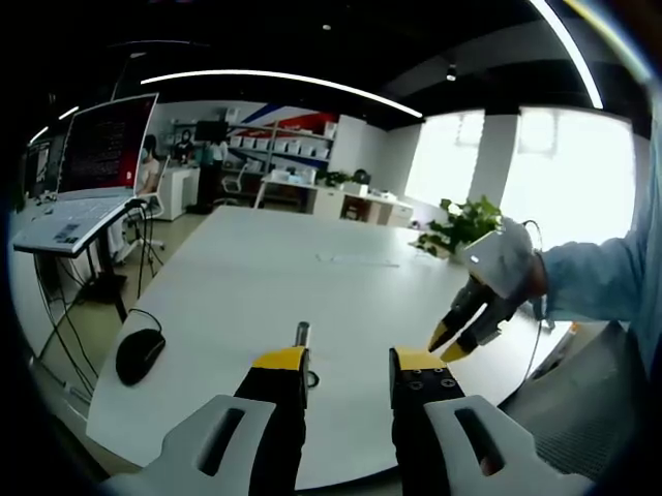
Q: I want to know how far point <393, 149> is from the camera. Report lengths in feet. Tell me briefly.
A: About 16.7 feet.
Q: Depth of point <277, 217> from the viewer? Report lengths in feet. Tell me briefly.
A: I'd estimate 3.4 feet.
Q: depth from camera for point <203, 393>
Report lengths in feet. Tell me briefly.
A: 0.6 feet or so.
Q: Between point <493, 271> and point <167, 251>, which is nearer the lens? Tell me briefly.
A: Point <493, 271> is the nearer one.
